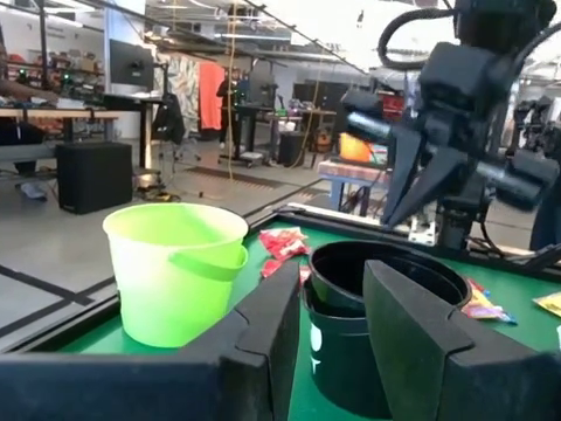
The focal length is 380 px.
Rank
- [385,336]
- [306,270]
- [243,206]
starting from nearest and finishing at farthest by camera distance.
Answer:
[385,336]
[306,270]
[243,206]

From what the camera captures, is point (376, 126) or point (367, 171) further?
point (367, 171)

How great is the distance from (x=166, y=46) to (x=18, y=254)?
334.8 centimetres

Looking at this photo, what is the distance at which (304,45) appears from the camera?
4.86 meters

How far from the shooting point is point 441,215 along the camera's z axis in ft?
2.32

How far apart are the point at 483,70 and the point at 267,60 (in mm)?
5187

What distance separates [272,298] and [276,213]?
734 mm

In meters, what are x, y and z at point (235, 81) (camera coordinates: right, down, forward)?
(-0.575, -1.668, 4.947)

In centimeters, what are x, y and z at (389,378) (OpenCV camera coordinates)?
(2.5, 3.8, 8.3)

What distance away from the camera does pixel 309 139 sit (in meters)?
5.16

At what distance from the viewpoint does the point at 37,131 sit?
3137mm

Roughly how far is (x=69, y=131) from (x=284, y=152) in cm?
259.9

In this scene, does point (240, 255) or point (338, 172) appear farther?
point (338, 172)

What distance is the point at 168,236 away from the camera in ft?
1.52

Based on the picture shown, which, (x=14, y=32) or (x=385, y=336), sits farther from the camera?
(x=14, y=32)

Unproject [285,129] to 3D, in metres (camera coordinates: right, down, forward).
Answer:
(0.076, -1.082, 5.074)

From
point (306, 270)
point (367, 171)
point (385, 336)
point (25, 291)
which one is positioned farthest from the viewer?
point (25, 291)

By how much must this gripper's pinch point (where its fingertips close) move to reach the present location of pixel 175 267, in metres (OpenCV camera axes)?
(-0.109, 0.030, 0.233)

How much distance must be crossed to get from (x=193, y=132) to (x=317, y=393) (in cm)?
481.3

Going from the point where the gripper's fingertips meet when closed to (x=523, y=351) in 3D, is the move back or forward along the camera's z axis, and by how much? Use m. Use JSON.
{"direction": "back", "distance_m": 0.052}

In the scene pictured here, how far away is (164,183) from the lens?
4.12 metres

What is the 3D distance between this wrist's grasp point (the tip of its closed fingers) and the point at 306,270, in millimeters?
463

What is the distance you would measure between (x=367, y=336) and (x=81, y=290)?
2.14m

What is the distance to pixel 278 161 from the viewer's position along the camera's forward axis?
17.159 ft

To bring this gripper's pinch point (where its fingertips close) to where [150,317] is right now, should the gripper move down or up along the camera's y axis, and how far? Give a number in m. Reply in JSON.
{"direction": "down", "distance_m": 0.082}

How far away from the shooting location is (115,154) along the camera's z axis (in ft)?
10.85

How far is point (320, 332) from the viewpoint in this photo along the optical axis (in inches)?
12.43
